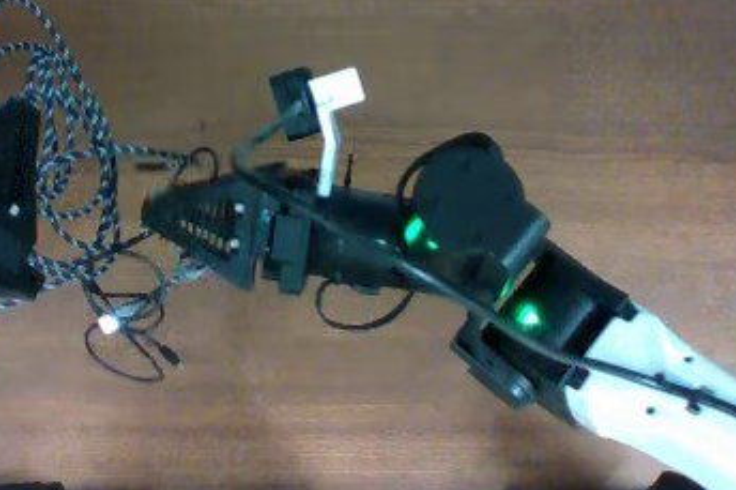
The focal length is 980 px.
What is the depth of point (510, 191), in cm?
49.8
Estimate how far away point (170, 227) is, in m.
0.570
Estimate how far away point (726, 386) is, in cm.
48.8
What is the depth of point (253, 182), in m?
0.548
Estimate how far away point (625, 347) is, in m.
0.516
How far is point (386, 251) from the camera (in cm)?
56.4
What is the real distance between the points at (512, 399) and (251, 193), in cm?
18.4
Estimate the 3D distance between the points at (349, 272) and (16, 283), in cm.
19.5
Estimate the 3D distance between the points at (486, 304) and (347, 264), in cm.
8.6
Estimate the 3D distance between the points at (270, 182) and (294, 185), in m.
0.013
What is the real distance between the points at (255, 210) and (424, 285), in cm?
11.0
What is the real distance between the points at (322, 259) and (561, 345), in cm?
14.1
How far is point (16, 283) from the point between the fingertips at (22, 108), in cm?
11.1
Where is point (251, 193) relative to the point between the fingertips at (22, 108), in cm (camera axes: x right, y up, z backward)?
12.7, -4.8, -0.5
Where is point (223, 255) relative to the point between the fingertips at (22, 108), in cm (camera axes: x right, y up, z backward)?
11.1, -8.5, -1.9
